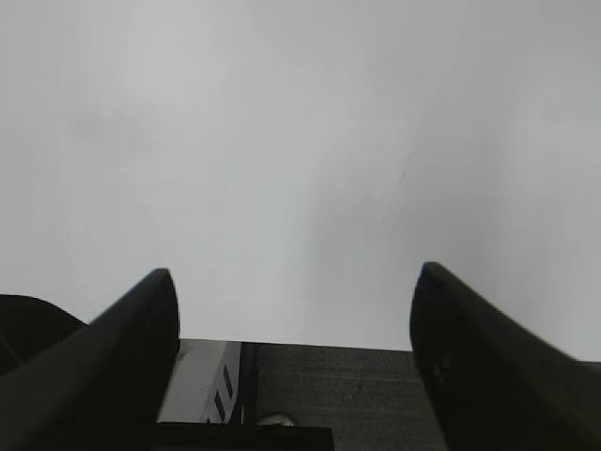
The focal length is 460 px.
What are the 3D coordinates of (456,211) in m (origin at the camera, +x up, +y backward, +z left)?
(-0.002, -0.284, -0.095)

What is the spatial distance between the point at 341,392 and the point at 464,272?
0.877 m

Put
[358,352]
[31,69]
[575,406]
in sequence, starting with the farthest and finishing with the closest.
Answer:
[358,352], [31,69], [575,406]

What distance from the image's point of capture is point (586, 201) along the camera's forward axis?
0.283 m

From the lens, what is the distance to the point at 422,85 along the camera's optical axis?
266mm

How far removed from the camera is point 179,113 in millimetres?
269

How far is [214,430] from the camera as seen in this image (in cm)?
33.0

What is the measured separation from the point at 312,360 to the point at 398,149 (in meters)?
0.870

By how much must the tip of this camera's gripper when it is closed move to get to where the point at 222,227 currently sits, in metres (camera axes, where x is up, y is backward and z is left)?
(0.013, -0.165, 0.049)

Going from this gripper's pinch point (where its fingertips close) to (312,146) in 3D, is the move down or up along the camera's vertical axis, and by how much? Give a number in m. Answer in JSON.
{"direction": "up", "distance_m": 0.063}

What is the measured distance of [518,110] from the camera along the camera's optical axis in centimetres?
27.0

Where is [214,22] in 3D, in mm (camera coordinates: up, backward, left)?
(103, -257, 49)

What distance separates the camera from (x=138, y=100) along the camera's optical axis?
0.267 metres

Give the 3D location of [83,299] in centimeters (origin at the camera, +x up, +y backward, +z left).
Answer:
(-5.8, -29.6, 14.0)

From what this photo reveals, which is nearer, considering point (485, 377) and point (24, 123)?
point (485, 377)

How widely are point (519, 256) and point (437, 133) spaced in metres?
0.095

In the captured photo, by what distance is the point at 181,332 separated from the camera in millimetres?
302

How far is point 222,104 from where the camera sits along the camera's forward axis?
26.8cm

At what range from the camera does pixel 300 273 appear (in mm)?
293

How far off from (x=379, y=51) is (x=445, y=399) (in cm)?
20.6

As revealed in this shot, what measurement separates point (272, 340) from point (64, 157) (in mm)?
171

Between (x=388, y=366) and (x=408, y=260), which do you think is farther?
(x=388, y=366)

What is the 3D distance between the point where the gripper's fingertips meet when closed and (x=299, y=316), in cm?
18.5

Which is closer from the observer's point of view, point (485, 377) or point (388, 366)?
point (485, 377)

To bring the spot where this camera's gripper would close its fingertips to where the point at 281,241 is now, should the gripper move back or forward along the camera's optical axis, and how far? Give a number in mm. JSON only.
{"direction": "forward", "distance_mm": 167}

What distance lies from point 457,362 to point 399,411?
111.4cm

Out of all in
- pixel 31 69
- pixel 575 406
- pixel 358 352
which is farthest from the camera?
pixel 358 352
